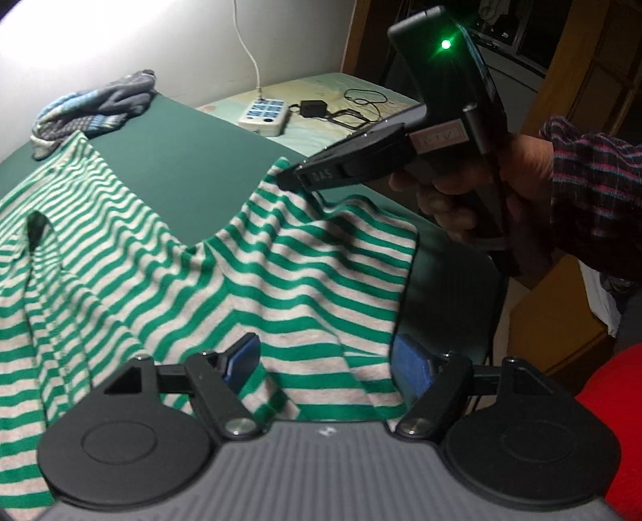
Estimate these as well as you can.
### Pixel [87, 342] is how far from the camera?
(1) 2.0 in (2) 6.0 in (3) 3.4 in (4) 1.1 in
2

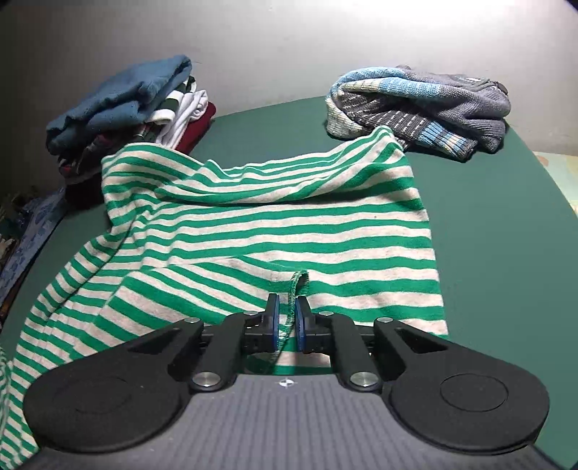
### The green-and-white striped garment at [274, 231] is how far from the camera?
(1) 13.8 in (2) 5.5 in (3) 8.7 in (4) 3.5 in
3

